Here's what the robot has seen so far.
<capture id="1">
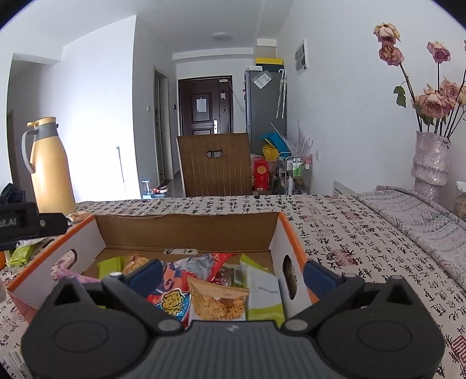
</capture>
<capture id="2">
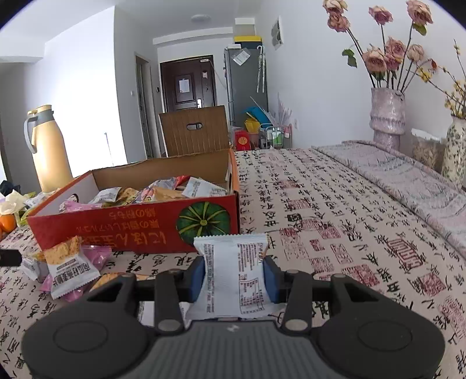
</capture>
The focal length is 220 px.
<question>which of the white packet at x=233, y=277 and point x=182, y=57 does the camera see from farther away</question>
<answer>Farther: point x=182, y=57</answer>
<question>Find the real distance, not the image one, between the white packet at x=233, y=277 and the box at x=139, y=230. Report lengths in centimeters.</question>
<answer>15.2 centimeters or so.</answer>
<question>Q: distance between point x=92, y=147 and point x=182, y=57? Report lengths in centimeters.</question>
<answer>My estimate is 292.4 centimeters.</answer>
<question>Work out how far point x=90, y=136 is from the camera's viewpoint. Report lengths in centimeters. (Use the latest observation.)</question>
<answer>Estimated at 237.5 centimeters.</answer>
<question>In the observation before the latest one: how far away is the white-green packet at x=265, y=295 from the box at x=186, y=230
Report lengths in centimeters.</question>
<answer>The distance is about 17.4 centimeters.</answer>
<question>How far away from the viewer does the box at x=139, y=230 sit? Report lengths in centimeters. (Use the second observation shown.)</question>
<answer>I'd estimate 23.2 centimeters.</answer>
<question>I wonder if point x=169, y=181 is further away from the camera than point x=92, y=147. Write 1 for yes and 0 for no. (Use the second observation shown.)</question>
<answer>0</answer>
